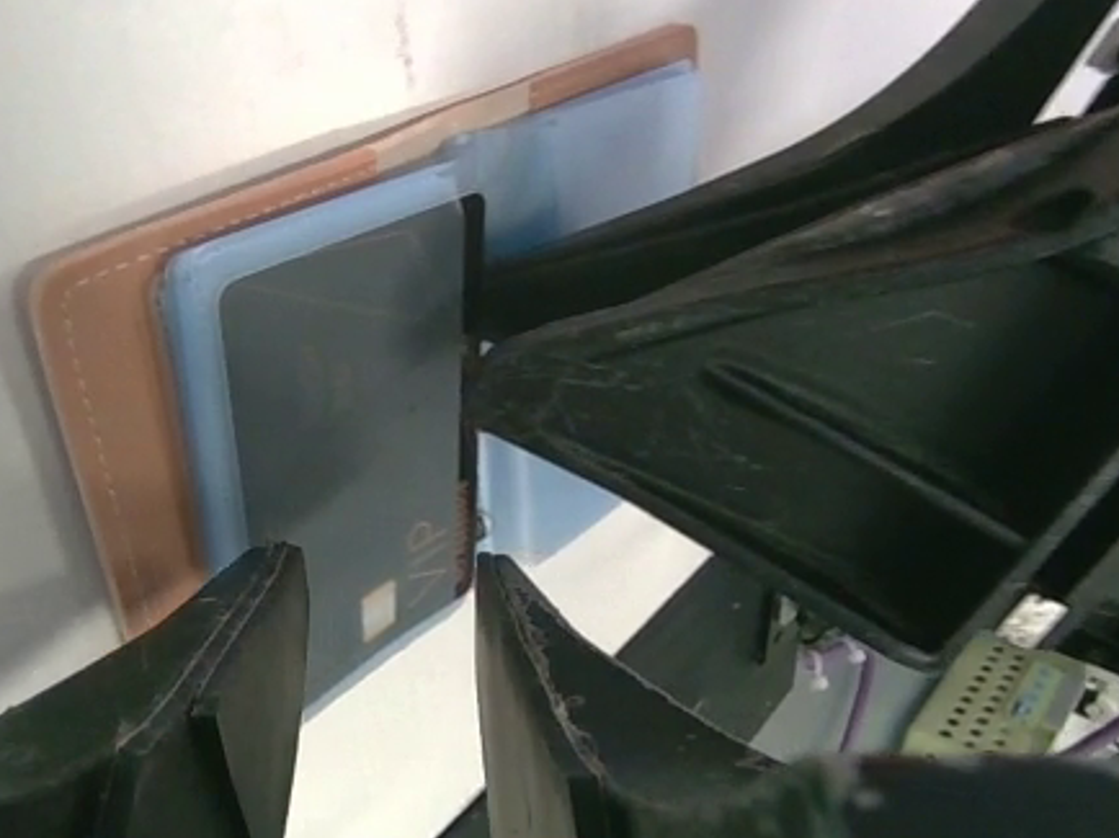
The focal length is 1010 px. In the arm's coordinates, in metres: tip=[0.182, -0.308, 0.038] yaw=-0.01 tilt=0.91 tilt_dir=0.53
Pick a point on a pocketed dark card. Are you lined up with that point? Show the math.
Pocketed dark card: pixel (344, 341)
Where the gripper would land, going straight down: (285, 510)
Error right in the image: about 0.013 m
Error up in the image: about 0.025 m
Image right, in the arm's axes = (cos(yaw), sin(yaw)) = (cos(-0.01), sin(-0.01)) = (1.000, -0.010)
Image up, in the arm's axes = (-sin(yaw), cos(yaw)) = (0.010, 1.000)
Move = error right * image right + error up * image up = 0.013 * (1.000, -0.010) + 0.025 * (0.010, 1.000) = (0.013, 0.025) m
New position = tip + move = (0.182, -0.308) + (0.013, 0.025) = (0.195, -0.283) m
Length of the move = sqrt(0.013^2 + 0.025^2) = 0.028 m
Lined up (within 0.02 m)? 0.028 >= 0.02, so no
